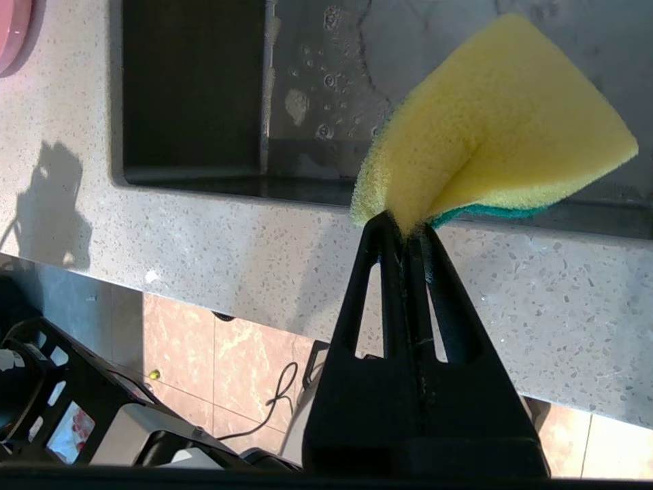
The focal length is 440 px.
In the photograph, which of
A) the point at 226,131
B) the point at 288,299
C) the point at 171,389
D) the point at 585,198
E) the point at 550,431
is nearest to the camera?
the point at 288,299

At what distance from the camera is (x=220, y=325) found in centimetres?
164.6

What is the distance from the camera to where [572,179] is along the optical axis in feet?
0.41

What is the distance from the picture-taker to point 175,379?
5.966 feet

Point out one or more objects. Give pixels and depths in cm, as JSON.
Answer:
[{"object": "sponge", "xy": [492, 129], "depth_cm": 12.5}]

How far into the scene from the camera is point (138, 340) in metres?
1.93

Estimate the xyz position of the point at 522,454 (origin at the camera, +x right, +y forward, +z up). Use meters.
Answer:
(0.029, 0.064, -0.031)

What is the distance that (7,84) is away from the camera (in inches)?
20.97

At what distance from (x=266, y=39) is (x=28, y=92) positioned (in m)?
0.28

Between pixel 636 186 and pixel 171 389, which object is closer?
pixel 636 186

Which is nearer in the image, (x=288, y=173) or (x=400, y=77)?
(x=400, y=77)

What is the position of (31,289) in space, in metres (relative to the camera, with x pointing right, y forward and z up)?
(-1.505, 2.343, -0.227)

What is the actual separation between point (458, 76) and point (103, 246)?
436 millimetres

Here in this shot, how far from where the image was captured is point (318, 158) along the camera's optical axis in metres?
0.57

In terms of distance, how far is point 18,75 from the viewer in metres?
0.52

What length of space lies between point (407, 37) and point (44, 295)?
240.3 cm

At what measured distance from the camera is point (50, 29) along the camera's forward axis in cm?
47.8

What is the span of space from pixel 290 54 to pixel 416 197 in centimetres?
52.1
